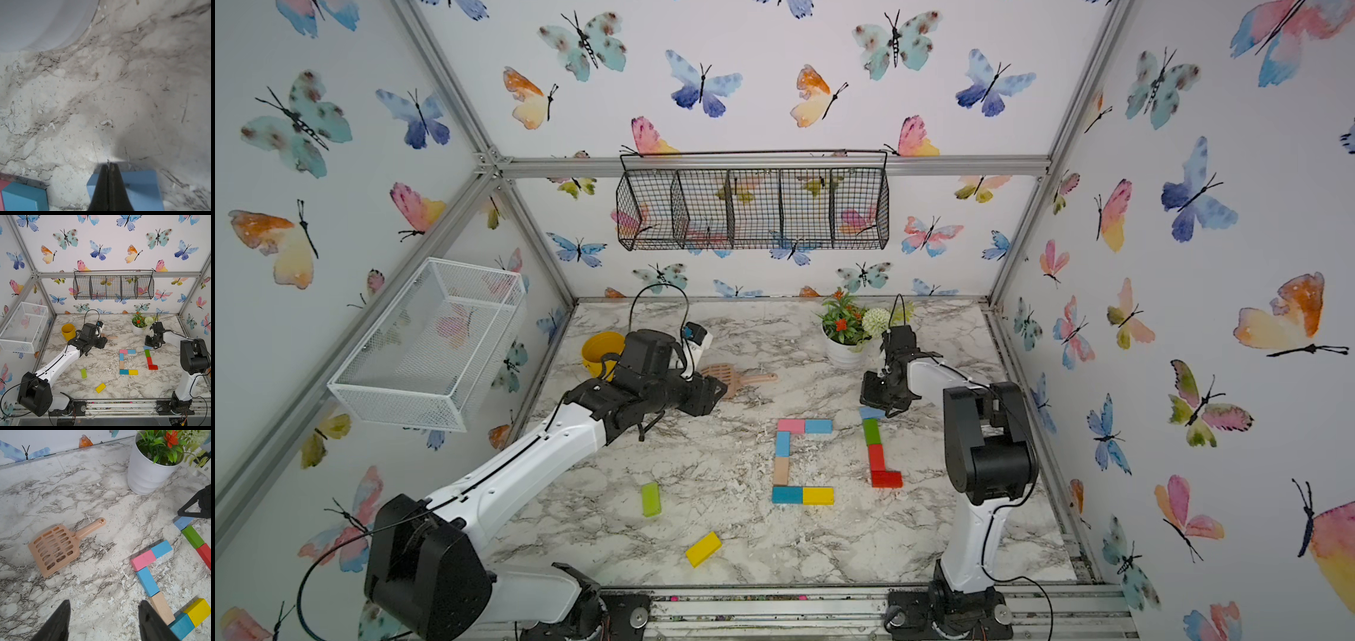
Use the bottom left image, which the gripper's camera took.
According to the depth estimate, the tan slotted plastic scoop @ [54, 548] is 26 cm from the camera.
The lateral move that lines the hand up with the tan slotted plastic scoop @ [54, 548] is 11 cm to the left.
